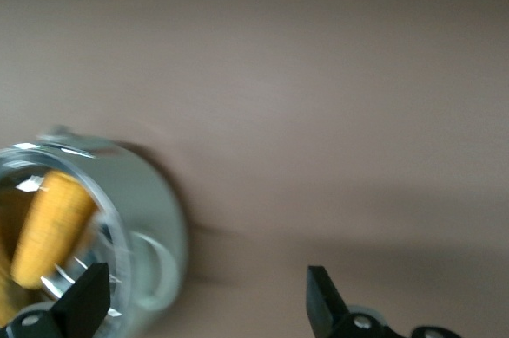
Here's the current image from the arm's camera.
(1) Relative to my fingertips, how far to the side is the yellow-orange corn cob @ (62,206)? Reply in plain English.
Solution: Laterally, the yellow-orange corn cob @ (62,206) lies away from the gripper tips by 18.1 centimeters to the left.
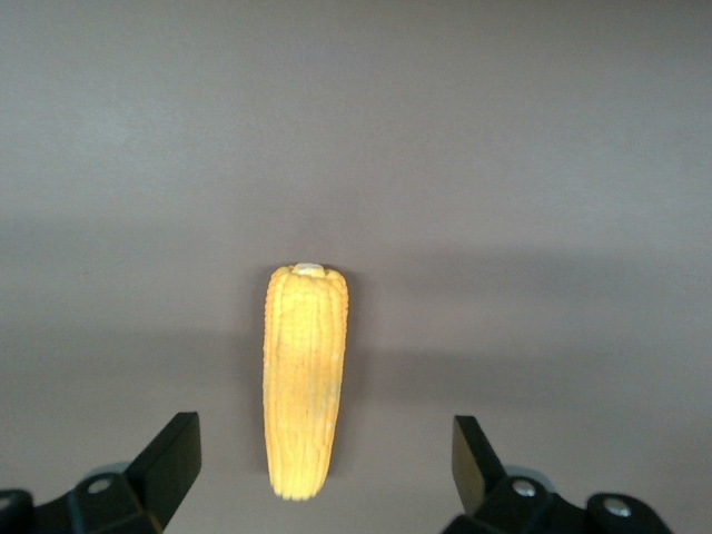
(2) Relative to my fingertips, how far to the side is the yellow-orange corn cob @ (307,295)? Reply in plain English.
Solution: Laterally, the yellow-orange corn cob @ (307,295) lies away from the gripper tips by 1.8 centimeters to the left.
